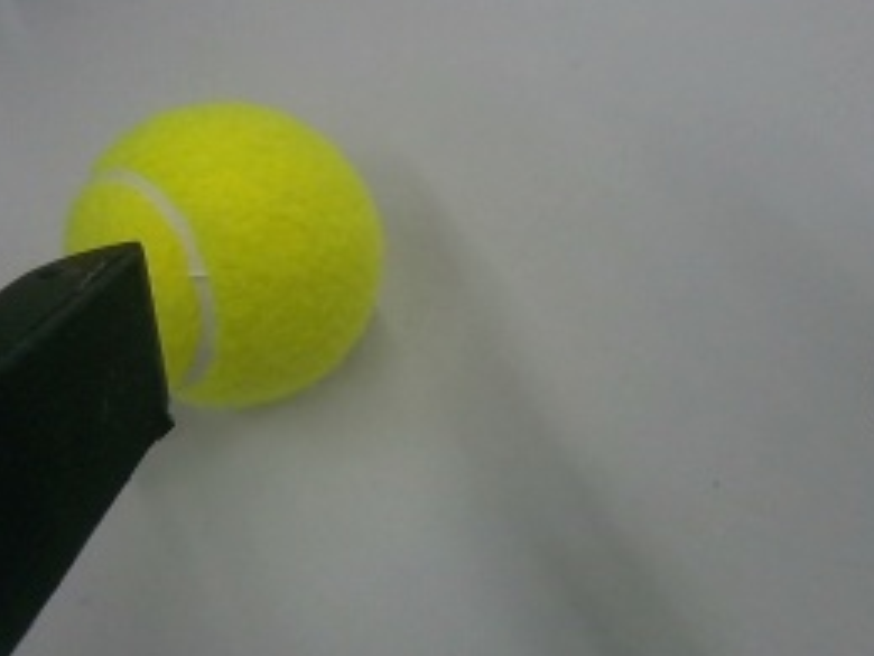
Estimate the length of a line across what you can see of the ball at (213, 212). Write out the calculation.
True span ~ 6.3 cm
Edges: (147, 121), (329, 372)
Span in pixels = sqrt((329 - 147)**2 + (372 - 121)**2) = 310 px
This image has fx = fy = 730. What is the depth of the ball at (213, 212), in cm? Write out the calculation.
Distance = focal length * true span / span in pixels = 730 * 6.3 / 310 = 14.8 cm
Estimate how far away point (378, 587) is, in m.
0.16
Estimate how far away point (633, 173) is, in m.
0.21
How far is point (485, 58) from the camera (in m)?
0.24
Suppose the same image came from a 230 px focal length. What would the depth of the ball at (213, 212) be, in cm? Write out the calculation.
Distance = focal length * true span / span in pixels = 230 * 6.3 / 310 = 4.7 cm
